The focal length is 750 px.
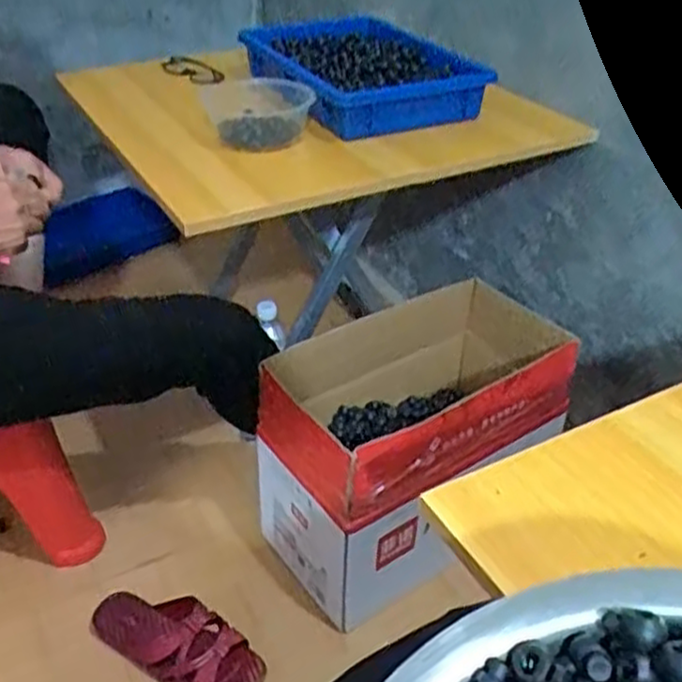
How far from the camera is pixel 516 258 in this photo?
4.211 ft

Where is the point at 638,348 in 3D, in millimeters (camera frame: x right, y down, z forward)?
(425, 11, 1076)

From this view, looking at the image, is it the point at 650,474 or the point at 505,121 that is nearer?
the point at 650,474

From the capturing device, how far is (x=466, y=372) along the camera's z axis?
119.6 cm

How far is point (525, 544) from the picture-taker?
0.464 meters

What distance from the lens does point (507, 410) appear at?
93.7 cm

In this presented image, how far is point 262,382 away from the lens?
36.53 inches

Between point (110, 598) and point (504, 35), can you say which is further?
point (504, 35)

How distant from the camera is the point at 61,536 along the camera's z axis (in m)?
1.024

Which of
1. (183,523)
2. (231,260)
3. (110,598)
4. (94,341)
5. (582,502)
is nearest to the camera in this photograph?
(582,502)

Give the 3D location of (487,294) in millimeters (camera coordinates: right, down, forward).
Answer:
(217, -69, 1115)

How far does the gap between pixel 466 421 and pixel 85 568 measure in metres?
0.569

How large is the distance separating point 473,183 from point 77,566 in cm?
89.3

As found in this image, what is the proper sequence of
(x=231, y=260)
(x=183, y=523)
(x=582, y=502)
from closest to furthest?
(x=582, y=502) → (x=183, y=523) → (x=231, y=260)

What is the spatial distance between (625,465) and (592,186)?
0.706 metres

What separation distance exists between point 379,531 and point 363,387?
24.3 centimetres

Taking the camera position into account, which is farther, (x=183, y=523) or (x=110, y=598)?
(x=183, y=523)

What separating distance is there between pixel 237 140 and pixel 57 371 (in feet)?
1.301

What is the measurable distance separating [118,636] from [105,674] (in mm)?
51

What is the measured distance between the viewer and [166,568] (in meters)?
1.045

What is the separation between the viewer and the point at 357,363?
105.4cm

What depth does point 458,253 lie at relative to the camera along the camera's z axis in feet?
4.735

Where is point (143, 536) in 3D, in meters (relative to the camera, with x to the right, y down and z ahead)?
(-0.288, 0.285, 1.088)
